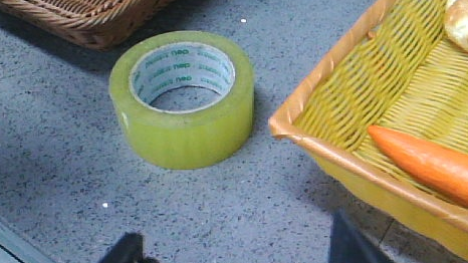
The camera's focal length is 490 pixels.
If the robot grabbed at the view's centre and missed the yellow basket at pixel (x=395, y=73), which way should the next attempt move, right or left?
right
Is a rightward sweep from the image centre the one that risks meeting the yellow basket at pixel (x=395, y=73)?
yes
